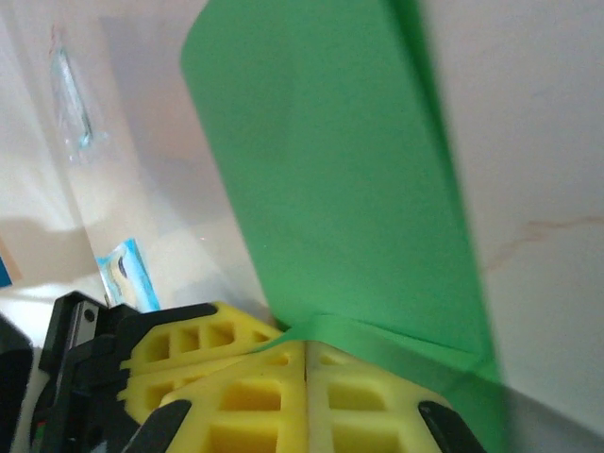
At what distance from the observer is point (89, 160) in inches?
14.51

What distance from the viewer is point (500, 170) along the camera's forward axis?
2.71 inches

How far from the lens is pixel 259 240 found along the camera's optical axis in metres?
0.152

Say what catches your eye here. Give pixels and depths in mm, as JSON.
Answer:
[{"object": "sheet", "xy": [340, 170], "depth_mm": 103}]

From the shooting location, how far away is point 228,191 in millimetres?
161

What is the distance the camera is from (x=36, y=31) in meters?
0.433

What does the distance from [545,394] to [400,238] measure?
44mm

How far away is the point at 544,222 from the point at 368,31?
5.4 centimetres

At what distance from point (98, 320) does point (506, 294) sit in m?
0.170

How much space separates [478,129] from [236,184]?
0.338ft

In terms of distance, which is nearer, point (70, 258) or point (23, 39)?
point (23, 39)

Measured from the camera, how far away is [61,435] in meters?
0.124

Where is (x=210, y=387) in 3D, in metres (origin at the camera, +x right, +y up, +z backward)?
(-0.016, -0.030, -0.068)

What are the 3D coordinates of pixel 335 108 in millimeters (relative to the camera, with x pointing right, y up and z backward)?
(9, 31, -97)

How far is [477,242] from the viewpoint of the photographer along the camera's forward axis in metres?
0.077

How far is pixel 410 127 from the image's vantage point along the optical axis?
81mm

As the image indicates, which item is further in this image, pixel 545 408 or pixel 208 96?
pixel 208 96

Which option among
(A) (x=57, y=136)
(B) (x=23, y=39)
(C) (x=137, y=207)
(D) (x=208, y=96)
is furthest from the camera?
(A) (x=57, y=136)
